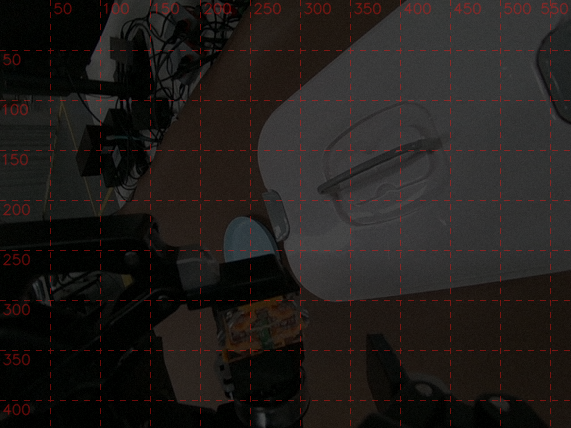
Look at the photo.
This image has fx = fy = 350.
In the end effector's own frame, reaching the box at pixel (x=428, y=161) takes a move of 13.2 cm to the right, 9.0 cm up and 13.8 cm forward.
